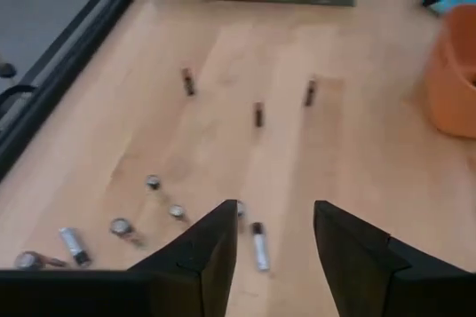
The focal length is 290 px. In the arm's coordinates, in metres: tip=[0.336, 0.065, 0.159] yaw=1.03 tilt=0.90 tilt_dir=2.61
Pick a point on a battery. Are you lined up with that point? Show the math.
Battery: at (69, 235)
Where the gripper would land if it went straight down: (269, 285)
Error right in the picture ≈ -0.185 m
Error up in the picture ≈ 0.040 m
Picture right, in the arm's axes = (cos(yaw), sin(yaw)) = (cos(1.03), sin(1.03)) = (0.515, 0.857)
Picture up, in the arm's axes = (-sin(yaw), cos(yaw)) = (-0.857, 0.515)
Move = error right × picture right + error up × picture up = -0.185 × (0.515, 0.857) + 0.040 × (-0.857, 0.515) = (-0.130, -0.138) m
Target = tip + move = (0.336, 0.065) + (-0.130, -0.138) = (0.206, -0.073) m
Length of the move = √((-0.130)² + (-0.138)²) = 0.190 m
Lined up (within 0.02 m)? 0.190 ≥ 0.02, so no
